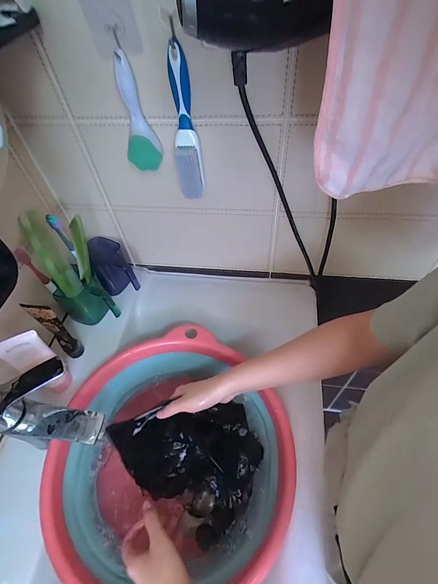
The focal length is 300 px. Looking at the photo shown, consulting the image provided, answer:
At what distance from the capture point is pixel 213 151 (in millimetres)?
443

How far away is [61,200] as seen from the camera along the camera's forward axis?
553mm

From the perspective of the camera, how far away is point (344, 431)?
1.426ft

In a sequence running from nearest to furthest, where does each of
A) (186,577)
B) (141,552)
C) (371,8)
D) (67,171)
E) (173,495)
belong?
1. (371,8)
2. (186,577)
3. (141,552)
4. (173,495)
5. (67,171)

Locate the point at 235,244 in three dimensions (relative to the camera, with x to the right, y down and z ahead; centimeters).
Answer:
(3.3, -9.3, 58.8)

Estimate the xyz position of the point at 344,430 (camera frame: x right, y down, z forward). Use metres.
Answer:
(0.184, 0.202, 0.437)

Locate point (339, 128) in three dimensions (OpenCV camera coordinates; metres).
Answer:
(0.089, -0.122, 0.222)

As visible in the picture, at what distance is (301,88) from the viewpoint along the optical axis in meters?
0.346

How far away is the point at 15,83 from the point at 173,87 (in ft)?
0.734

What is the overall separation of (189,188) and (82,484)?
18.83 inches

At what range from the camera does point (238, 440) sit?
48.5 centimetres

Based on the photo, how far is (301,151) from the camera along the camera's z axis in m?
0.430

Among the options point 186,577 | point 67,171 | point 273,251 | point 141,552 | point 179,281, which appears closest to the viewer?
point 186,577

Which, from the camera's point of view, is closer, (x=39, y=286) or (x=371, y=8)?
(x=371, y=8)

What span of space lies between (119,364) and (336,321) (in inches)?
14.08

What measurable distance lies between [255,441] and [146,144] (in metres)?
0.482

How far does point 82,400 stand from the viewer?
1.590 feet

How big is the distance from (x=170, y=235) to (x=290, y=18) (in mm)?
397

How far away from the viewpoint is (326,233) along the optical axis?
0.530 meters

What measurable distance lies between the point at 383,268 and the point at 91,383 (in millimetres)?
573

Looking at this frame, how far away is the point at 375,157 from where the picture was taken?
24.3cm

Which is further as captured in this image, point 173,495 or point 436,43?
point 173,495

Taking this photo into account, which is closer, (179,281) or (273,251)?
(273,251)
